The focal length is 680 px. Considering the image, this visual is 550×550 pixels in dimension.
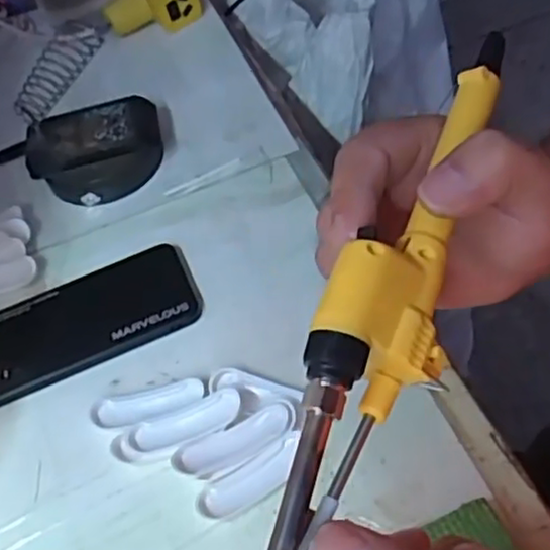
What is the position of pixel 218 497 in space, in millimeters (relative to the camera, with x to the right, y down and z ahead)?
(-32, 126, 386)

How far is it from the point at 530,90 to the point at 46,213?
1.45 m

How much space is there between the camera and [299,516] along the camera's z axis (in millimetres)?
187

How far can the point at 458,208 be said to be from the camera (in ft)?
0.77

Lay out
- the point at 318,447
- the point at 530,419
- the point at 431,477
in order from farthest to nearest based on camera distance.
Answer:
the point at 530,419 → the point at 431,477 → the point at 318,447

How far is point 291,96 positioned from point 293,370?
0.38m

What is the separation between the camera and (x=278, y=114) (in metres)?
0.60

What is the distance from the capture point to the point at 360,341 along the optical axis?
203mm

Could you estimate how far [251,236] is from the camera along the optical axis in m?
0.51

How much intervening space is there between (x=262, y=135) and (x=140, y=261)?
15.8cm

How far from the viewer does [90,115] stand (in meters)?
0.59

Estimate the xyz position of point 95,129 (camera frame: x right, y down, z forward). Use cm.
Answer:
(-14.8, -12.0, 57.4)

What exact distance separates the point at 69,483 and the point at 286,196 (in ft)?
0.85

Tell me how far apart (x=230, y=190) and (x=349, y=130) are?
0.659ft

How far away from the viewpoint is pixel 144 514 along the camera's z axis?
39.2cm

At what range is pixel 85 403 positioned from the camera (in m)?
0.44

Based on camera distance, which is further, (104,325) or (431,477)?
(104,325)

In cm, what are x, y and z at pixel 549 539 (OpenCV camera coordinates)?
(14.2, 13.7, 34.5)

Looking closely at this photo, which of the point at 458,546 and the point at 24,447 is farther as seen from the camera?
the point at 24,447

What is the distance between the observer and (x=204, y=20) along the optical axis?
2.320 ft

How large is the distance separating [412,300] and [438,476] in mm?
191

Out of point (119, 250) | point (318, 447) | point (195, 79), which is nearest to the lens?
point (318, 447)

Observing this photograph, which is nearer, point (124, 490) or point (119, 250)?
point (124, 490)
